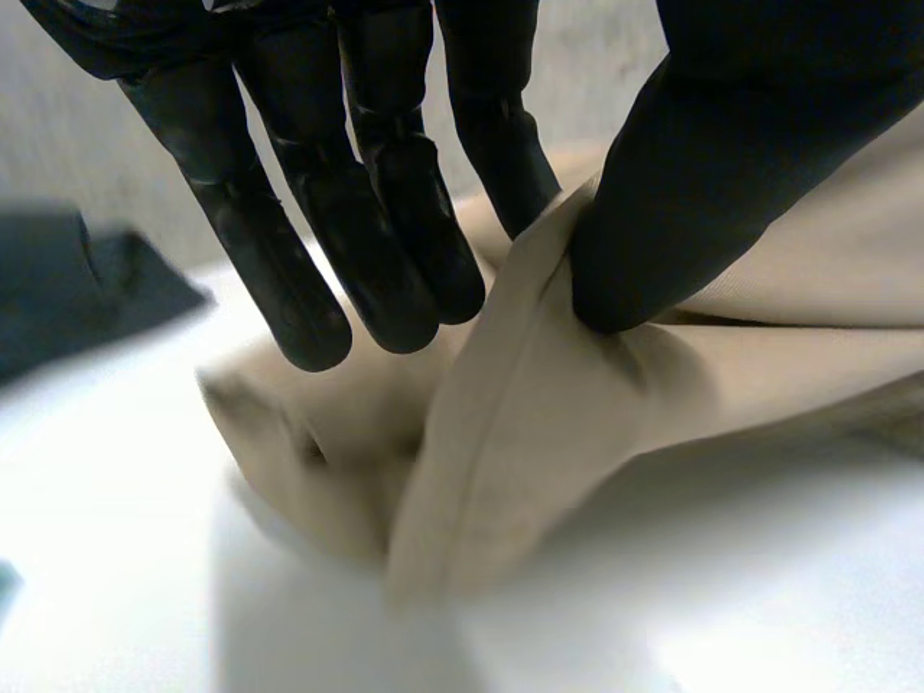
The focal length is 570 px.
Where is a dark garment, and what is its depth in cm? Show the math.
Location: (78, 292)
Edges: (51, 209), (103, 343)
Apparent size = sqrt((103 - 51)^2 + (343 - 209)^2) = 144 px
Real size: about 9.4 cm
Distance = focal length * real size / apparent size = 570 * 9.4 / 144 = 37.2 cm
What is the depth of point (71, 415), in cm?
32.5
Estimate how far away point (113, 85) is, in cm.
53.0
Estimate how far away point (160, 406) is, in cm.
31.5
